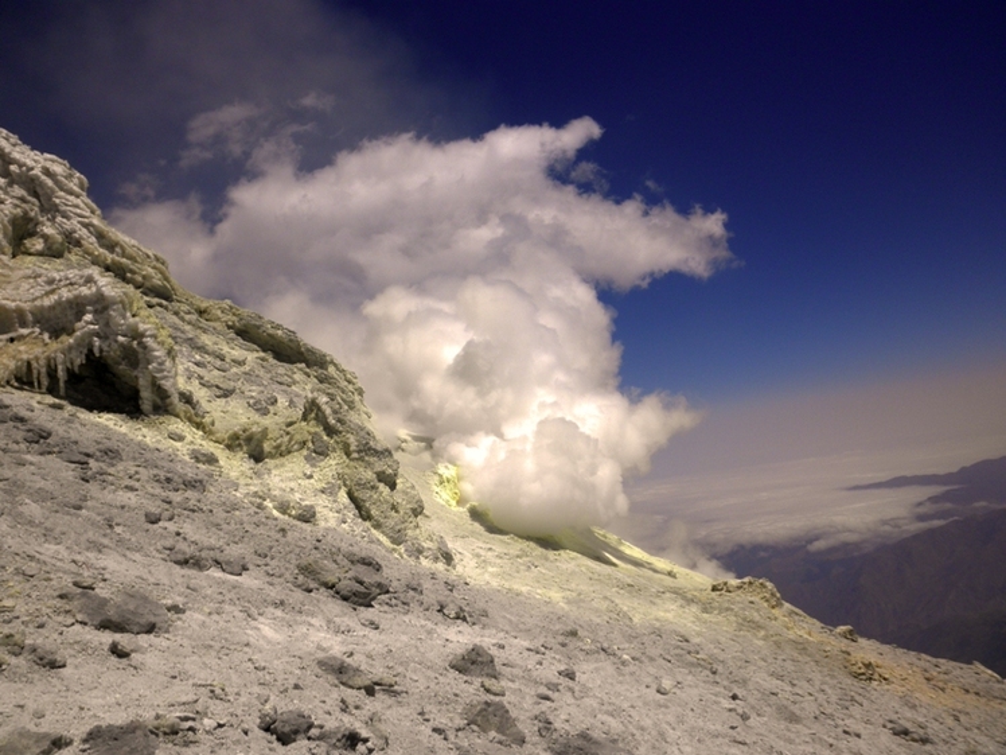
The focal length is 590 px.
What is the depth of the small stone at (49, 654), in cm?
554.7
